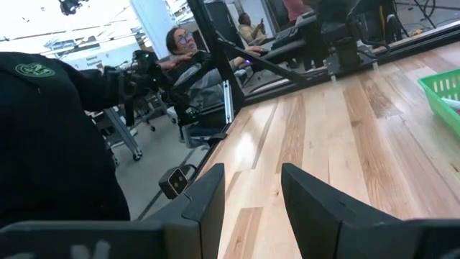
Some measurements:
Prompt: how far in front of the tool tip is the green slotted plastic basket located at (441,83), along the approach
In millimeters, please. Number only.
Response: 261

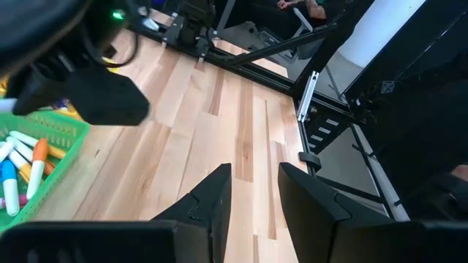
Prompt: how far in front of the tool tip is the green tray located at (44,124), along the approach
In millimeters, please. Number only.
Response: 213

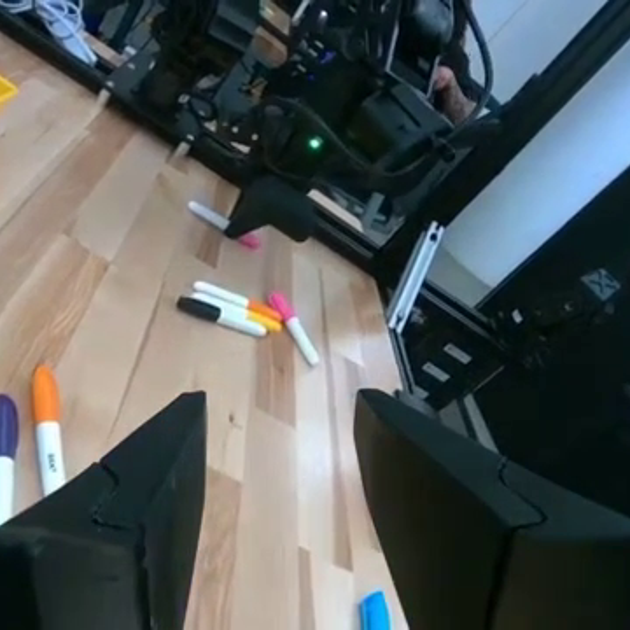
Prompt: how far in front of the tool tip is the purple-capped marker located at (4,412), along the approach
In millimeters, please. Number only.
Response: 152

